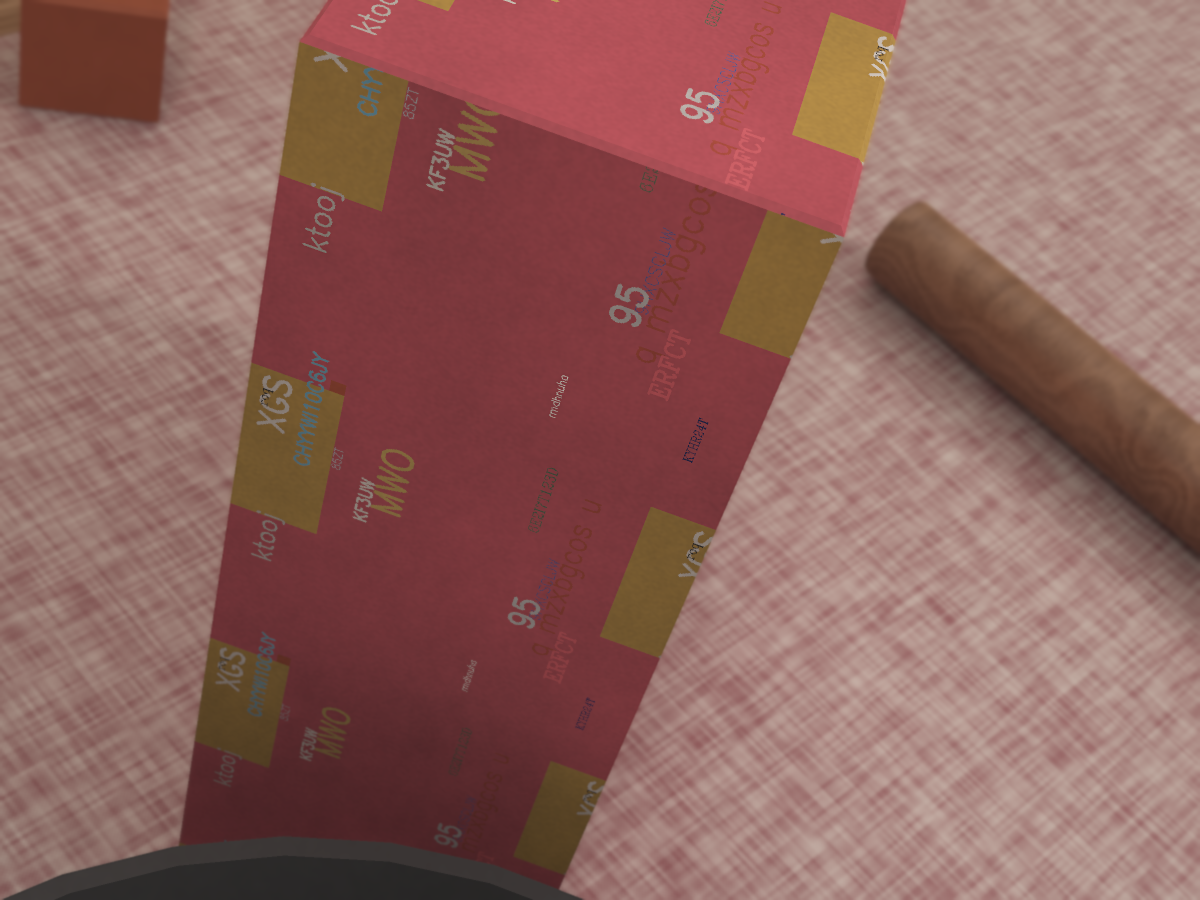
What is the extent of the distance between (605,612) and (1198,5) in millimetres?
502

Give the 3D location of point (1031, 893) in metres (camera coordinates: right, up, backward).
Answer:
(0.091, -0.094, -0.401)

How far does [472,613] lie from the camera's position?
0.888ft

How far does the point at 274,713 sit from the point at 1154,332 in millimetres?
330

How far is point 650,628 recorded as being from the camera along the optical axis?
26.3cm

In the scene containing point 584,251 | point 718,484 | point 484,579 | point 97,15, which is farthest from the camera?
point 97,15

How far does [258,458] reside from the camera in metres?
0.260

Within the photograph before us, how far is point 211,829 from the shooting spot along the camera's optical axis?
0.327 metres

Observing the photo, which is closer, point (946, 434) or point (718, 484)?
point (718, 484)

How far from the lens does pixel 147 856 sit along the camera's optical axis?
0.831ft

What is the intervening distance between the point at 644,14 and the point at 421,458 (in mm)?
65

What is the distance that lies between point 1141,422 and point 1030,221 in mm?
107

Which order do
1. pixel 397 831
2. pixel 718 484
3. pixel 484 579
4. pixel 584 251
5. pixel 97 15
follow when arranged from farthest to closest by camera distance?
pixel 97 15 → pixel 397 831 → pixel 484 579 → pixel 718 484 → pixel 584 251

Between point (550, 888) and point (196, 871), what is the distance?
49 mm

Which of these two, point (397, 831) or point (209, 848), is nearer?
point (209, 848)

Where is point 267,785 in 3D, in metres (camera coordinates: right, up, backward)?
(-0.055, -0.055, -0.314)

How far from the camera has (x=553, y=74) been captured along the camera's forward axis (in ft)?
0.712

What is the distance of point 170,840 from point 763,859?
0.392 ft

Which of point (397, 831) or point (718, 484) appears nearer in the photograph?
point (718, 484)

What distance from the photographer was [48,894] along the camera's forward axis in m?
0.246

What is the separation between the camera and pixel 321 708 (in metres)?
0.295

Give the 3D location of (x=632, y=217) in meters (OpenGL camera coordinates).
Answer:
(0.004, 0.026, -0.216)

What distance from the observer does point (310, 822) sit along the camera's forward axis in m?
0.318
